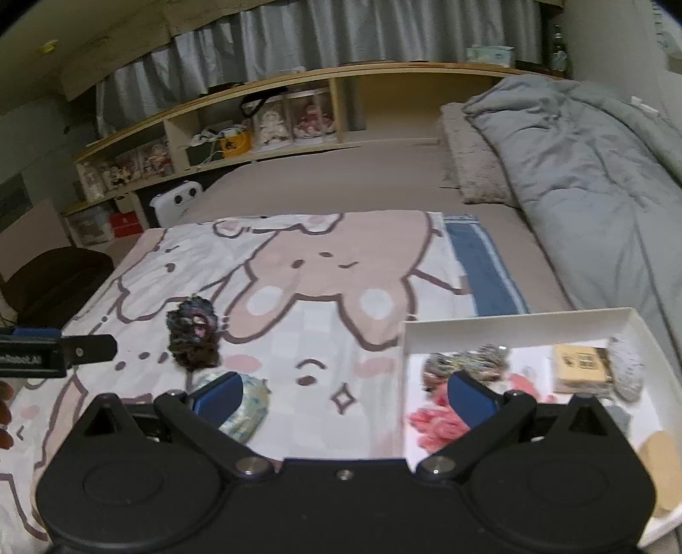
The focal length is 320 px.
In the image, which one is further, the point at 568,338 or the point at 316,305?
the point at 316,305

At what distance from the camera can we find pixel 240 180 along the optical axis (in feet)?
3.122

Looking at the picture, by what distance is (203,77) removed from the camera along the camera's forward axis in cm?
113.5

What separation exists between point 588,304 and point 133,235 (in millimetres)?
1821

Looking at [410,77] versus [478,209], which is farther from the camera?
[410,77]

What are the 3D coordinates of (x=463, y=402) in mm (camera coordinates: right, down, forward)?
(45, 41, 111)

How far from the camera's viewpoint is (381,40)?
3.286 feet

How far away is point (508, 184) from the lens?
65.6cm

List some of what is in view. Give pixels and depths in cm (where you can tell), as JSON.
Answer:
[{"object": "tan box", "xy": [579, 368], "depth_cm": 26.5}, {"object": "white tray", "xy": [511, 330], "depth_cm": 32.4}, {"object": "dark chair", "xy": [55, 281]}, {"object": "pouch", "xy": [249, 409], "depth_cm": 30.3}, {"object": "pink crochet toy", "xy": [434, 422], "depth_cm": 25.7}]

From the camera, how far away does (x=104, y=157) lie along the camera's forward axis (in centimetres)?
120.2

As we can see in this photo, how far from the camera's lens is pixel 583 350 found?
281 mm

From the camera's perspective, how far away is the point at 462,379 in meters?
0.114

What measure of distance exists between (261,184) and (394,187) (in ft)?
1.314

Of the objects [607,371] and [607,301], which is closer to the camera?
[607,371]

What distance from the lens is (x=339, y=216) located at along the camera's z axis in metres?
0.627

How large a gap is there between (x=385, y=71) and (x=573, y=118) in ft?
1.998

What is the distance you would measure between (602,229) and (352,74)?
89.3cm

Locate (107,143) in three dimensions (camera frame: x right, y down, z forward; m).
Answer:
(-1.136, -0.719, 1.039)
